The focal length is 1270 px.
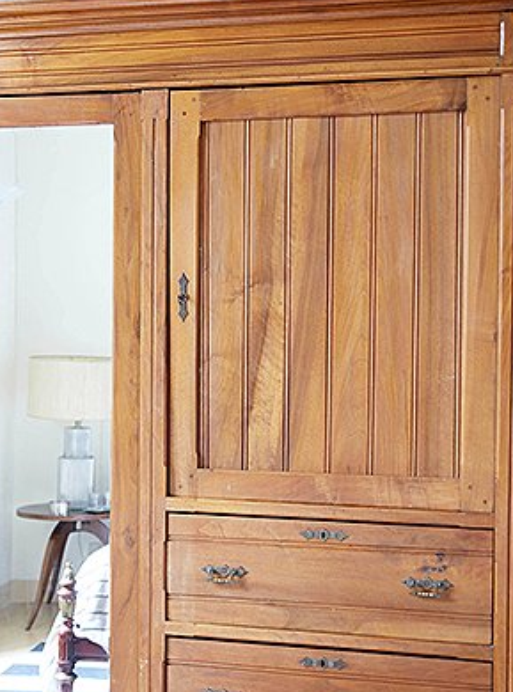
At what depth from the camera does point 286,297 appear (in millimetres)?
2643

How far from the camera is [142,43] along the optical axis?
269cm

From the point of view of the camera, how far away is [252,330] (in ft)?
8.74

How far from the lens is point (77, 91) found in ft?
8.98

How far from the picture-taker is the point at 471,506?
2.55 meters

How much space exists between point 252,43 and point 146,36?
0.23 m

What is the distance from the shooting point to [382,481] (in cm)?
258

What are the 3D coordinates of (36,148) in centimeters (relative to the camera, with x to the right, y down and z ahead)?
(-48, -43, 277)

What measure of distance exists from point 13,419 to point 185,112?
0.77 metres

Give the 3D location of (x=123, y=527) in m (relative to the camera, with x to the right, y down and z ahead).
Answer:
(-0.29, 0.39, 2.73)

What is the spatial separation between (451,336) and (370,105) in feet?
1.62

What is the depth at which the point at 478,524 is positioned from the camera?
2541mm

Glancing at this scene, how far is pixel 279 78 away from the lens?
263 centimetres

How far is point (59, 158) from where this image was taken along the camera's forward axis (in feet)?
9.05

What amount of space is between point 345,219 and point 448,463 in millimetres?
539

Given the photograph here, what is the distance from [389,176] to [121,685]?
123 cm

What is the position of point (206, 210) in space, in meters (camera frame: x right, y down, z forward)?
(-0.11, -0.29, 2.68)

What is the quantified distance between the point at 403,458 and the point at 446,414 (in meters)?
0.12
